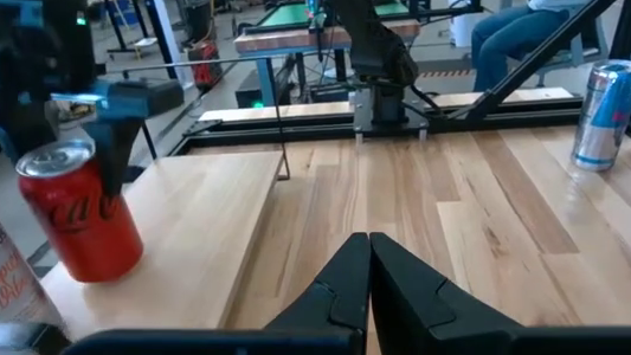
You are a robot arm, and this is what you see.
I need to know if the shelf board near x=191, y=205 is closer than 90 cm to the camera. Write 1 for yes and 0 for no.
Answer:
1
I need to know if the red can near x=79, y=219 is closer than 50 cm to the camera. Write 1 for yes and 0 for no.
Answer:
1
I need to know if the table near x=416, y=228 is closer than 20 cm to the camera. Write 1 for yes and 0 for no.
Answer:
0
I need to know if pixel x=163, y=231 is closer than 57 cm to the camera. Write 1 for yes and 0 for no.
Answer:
1
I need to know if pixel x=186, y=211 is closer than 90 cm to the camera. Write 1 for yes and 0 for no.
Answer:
1
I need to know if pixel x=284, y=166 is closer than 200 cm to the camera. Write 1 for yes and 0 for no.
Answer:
1
